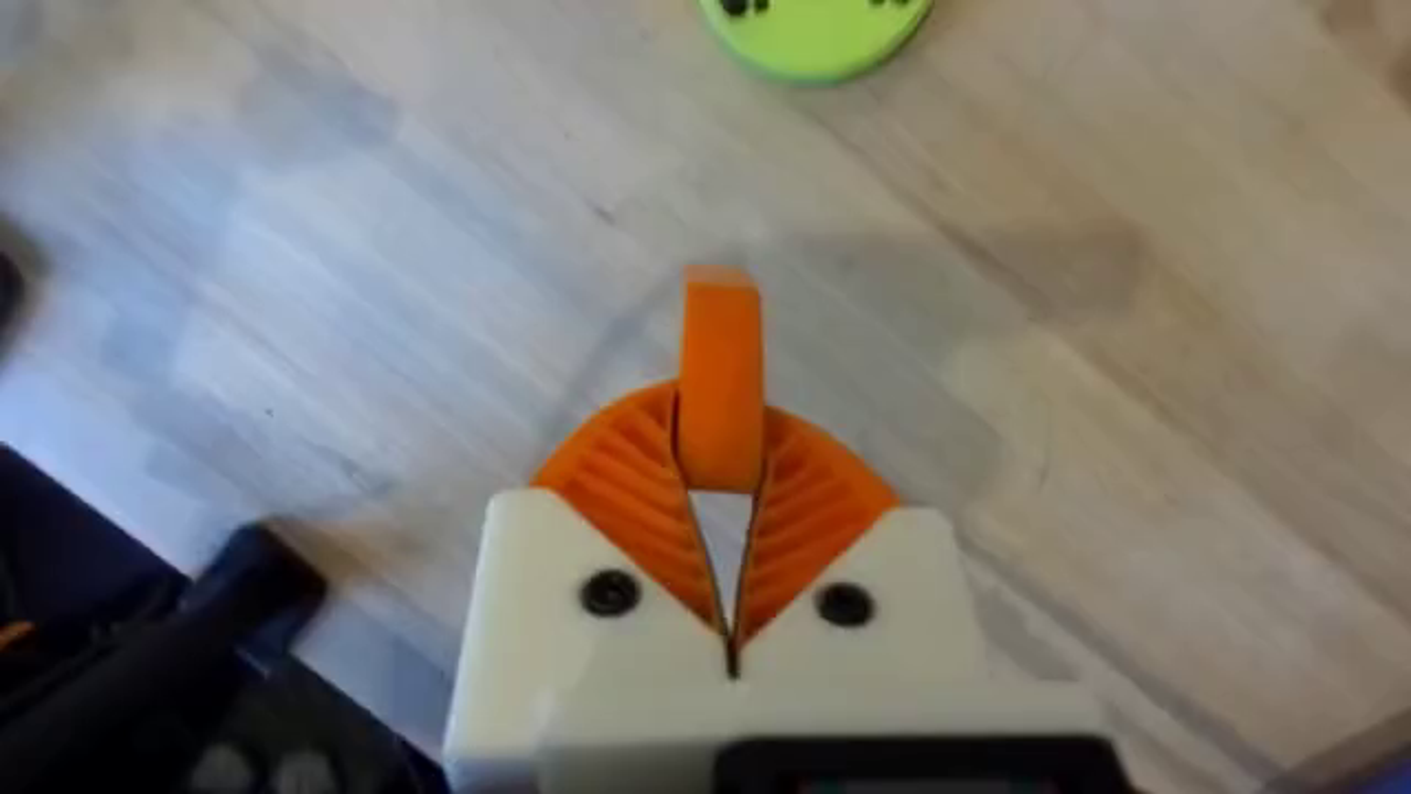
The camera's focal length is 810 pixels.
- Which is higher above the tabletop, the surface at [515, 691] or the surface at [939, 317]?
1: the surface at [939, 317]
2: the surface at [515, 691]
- 2: the surface at [515, 691]
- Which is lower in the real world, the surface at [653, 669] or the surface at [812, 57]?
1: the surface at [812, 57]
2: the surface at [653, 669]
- 1: the surface at [812, 57]
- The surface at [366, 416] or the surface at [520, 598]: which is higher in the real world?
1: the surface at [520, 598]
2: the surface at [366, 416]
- 1: the surface at [520, 598]
